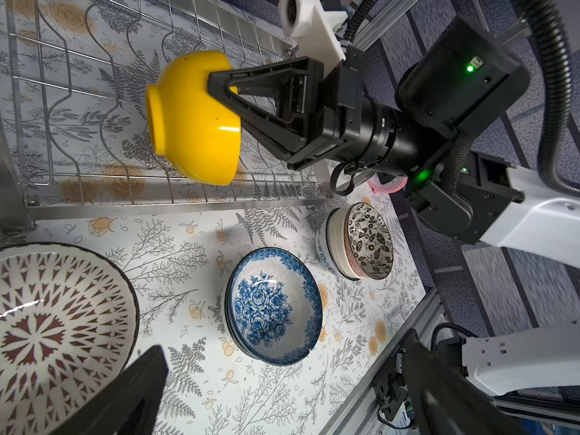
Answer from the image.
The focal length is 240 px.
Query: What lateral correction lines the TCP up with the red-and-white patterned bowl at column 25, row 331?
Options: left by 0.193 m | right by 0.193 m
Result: left by 0.193 m
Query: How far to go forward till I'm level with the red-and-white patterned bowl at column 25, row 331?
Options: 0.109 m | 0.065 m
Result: 0.065 m
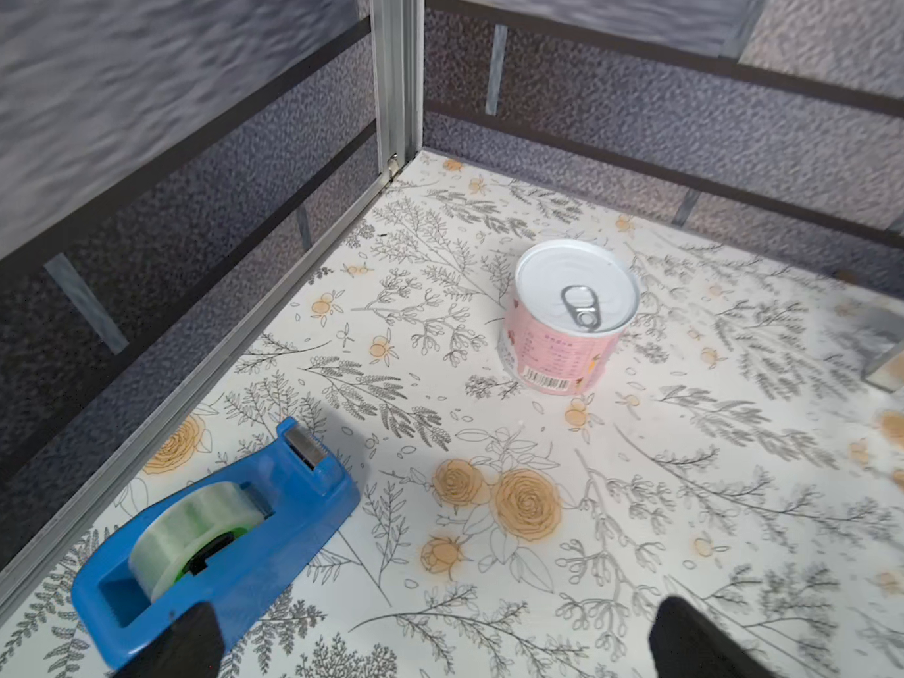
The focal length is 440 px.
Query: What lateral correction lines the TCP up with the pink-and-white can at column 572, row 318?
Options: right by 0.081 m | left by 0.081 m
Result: right by 0.081 m
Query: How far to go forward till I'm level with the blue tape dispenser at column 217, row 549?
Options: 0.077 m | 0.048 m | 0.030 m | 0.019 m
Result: 0.077 m
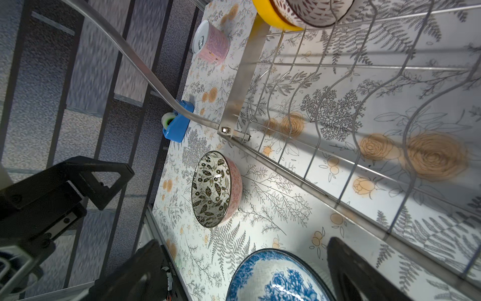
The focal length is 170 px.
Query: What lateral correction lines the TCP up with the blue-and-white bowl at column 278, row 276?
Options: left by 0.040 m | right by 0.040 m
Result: right by 0.040 m
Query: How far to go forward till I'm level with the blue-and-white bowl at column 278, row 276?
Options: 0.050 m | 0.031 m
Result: 0.050 m
